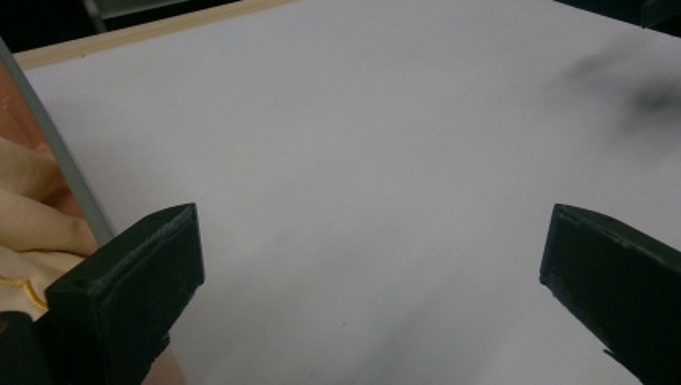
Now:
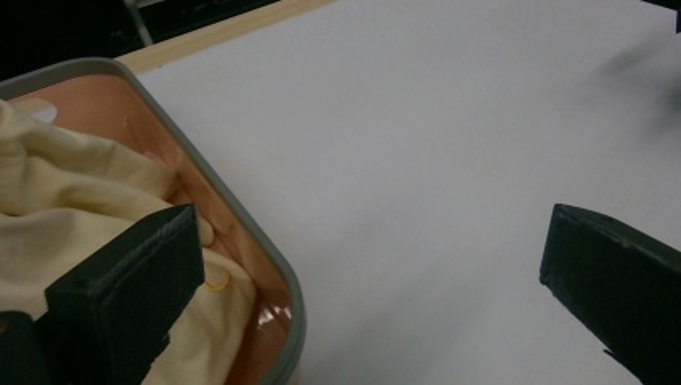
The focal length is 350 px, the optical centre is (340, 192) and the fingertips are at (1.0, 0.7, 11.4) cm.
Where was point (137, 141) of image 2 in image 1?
[25, 130]
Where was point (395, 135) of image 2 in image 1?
[347, 133]
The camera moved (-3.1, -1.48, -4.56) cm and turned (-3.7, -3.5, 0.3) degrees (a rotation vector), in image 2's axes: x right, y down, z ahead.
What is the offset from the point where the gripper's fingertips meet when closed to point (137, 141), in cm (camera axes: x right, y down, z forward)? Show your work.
In image 1: (25, 130)
Lens distortion: small
Corrected for the turn = (25, 130) rotated by (3.7, 3.5, -0.3) degrees = (58, 112)
Shift in x = 58 − 137 = -79 px
Pixels from centre = 58 − 340 = -282 px
Depth = (focal length × move right − pixels from centre × move ahead) / shift = (350 × (-3.1) − (-282) × (-4.56)) / (-79) = (-1085 − 1285.92) / (-79) = -2370.92 / (-79) = 30.0 cm
Right of the camera ≈ -17.6 cm
Down from the camera ≈ -4.4 cm
Offset = (right, down, depth) − fingertips = (-17.6, -4.4, 30.0) − (1.0, 0.7, 11.4) = (-18.6, -5.1, 18.6) cm
Between the fingers? no
